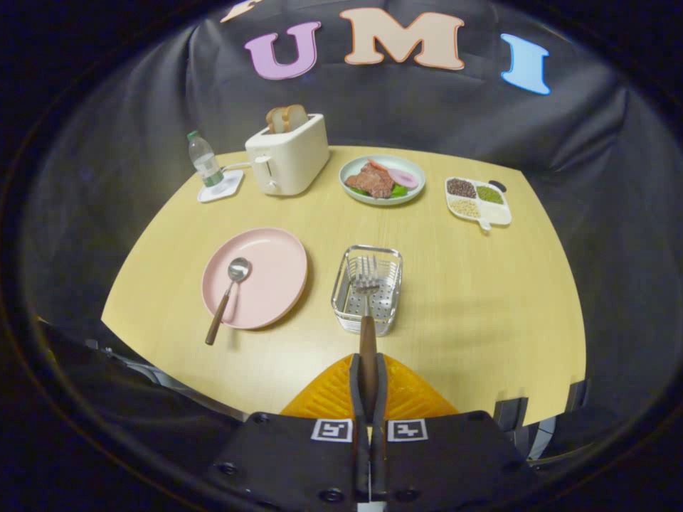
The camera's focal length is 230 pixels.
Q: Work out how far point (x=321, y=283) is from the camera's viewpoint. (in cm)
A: 38.8 centimeters.
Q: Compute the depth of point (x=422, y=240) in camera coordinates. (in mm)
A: 419 millimeters.
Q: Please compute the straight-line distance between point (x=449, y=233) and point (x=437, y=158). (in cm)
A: 35.5 centimeters.
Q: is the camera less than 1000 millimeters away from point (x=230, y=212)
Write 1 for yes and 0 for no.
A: 1
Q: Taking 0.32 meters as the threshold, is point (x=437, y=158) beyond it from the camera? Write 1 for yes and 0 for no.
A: 1
